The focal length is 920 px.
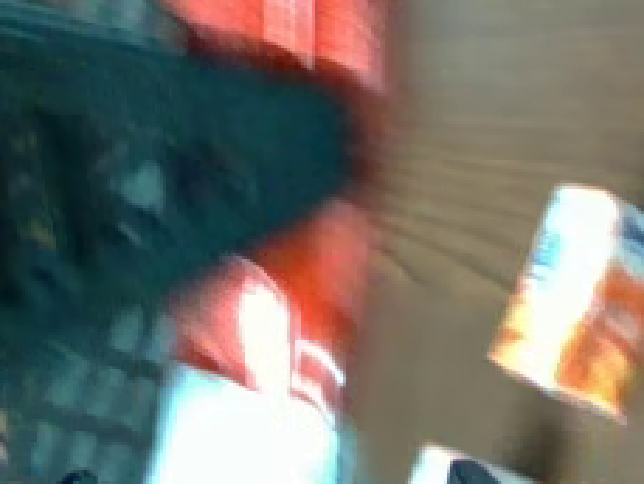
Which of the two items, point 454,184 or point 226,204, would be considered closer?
point 226,204

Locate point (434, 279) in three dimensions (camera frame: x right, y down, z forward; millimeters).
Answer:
(56, 19, 465)

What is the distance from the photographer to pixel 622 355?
1.171 ft

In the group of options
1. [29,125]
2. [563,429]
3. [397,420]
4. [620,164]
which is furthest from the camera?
[397,420]

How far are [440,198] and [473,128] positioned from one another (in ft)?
0.135

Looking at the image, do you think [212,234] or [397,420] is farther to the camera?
[397,420]

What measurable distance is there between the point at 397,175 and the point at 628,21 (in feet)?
0.482

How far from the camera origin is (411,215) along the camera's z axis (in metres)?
0.496

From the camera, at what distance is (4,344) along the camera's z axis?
3.94 inches

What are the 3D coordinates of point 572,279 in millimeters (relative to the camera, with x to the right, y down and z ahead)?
(90, 13, 338)

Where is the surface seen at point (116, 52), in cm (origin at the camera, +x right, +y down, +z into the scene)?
(-2.4, -2.2, 10.5)

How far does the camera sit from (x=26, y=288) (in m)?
0.100

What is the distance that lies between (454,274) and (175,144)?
1.200 feet

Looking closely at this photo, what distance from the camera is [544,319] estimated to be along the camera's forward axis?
1.120 feet

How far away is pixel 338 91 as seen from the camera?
107mm

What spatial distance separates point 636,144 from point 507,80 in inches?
3.74

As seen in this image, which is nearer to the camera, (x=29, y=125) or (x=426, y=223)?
(x=29, y=125)

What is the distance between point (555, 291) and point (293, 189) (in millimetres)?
254

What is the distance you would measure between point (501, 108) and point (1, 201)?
40.2 centimetres

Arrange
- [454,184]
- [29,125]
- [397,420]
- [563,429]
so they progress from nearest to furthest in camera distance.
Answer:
[29,125] → [563,429] → [397,420] → [454,184]

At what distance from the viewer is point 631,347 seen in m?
0.359

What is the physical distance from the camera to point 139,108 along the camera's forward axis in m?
0.100

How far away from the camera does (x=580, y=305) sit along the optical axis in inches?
13.22
